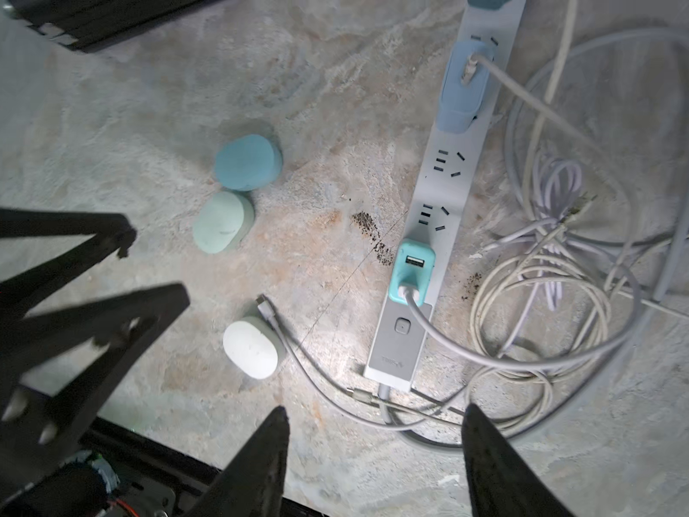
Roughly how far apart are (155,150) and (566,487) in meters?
0.51

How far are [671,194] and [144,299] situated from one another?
0.38 meters

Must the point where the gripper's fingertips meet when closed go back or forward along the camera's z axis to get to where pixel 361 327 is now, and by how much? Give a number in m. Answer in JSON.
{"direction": "forward", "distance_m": 0.187}

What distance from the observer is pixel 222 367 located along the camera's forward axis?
1.042 feet

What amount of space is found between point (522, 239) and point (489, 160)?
7.2 centimetres

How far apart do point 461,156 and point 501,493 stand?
0.21m

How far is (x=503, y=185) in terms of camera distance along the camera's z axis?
248mm

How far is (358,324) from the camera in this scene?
28.2cm

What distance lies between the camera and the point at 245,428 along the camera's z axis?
318mm

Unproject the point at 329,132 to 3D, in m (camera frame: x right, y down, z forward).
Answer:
(-0.012, -0.110, 0.273)

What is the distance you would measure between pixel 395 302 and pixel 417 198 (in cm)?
8.3

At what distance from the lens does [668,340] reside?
0.23 metres

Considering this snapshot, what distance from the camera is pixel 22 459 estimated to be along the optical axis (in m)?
0.12

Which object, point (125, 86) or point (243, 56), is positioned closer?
point (243, 56)

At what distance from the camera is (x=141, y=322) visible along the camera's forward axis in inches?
5.77

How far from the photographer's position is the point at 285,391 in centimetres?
30.5

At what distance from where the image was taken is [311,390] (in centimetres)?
29.9

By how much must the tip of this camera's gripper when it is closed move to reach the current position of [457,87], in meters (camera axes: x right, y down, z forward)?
(0.067, -0.156, 0.091)

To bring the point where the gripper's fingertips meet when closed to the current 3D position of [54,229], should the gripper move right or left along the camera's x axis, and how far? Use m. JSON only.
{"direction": "left", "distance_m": 0.151}

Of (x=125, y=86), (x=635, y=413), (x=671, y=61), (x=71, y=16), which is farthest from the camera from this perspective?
(x=125, y=86)

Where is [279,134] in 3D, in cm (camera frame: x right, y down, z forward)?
(-6.1, -11.1, 28.4)

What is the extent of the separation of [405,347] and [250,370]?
147 mm

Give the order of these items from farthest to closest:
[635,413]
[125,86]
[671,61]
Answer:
[125,86] > [635,413] > [671,61]

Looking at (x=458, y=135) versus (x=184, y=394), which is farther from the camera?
(x=184, y=394)

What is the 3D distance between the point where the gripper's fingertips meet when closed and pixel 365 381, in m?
0.20

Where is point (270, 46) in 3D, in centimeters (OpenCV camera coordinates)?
(-6.9, -18.8, 28.1)

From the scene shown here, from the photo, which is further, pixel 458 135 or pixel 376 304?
pixel 376 304
